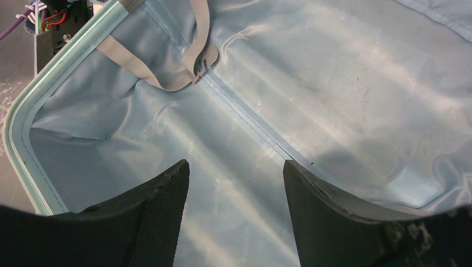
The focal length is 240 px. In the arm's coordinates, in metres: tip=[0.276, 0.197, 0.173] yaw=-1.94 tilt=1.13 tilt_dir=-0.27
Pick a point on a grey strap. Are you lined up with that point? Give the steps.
Grey strap: pixel (110, 47)
Spot straight below the gripper: (264, 180)
Gap right in the picture ≈ -0.171 m
Gap up in the picture ≈ 0.156 m
Picture right, in the arm's axes = (cos(yaw), sin(yaw)) = (cos(-1.94), sin(-1.94)) = (-0.361, -0.933)
Picture up, in the arm's axes = (-sin(yaw), cos(yaw)) = (0.933, -0.361)
Move = gap right × picture right + gap up × picture up = -0.171 × (-0.361, -0.933) + 0.156 × (0.933, -0.361) = (0.207, 0.103) m
New position = tip + move = (0.276, 0.197) + (0.207, 0.103) = (0.483, 0.300) m
Distance to move = √(0.207² + 0.103²) = 0.231 m
Lined up (within 0.02 m)? 0.231 ≥ 0.02, so no
